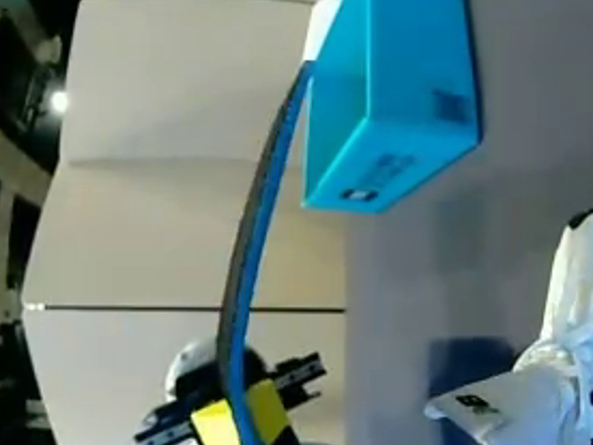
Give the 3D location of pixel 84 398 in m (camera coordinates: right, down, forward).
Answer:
(-0.944, 0.693, 1.696)

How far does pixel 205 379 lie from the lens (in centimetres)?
29.3

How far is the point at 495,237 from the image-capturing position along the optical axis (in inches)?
17.95

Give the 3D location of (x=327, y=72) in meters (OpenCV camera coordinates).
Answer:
(0.052, -0.303, 0.873)

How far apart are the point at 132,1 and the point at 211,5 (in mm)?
384

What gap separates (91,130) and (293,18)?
1.040 meters

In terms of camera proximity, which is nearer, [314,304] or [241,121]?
[314,304]

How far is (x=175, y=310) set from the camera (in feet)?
5.435

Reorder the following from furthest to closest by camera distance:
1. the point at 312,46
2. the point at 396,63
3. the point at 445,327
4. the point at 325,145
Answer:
the point at 312,46, the point at 325,145, the point at 445,327, the point at 396,63

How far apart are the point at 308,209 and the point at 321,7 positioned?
0.924m

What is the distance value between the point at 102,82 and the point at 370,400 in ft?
5.970

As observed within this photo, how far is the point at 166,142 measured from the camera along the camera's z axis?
1.998 m

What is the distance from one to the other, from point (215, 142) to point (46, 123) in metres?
4.533

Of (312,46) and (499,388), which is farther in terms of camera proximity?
(312,46)

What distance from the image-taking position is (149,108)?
1956 mm

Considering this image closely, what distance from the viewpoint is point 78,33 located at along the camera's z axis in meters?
1.849

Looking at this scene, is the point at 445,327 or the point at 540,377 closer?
the point at 540,377

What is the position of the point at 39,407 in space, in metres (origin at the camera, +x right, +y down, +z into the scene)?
(-3.611, 2.223, 5.071)

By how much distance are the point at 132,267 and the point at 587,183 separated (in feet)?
5.481

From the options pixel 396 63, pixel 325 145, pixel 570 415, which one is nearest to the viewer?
pixel 570 415

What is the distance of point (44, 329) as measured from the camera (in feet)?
5.217

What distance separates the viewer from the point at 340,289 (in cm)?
181.8

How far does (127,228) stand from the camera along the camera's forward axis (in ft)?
5.919
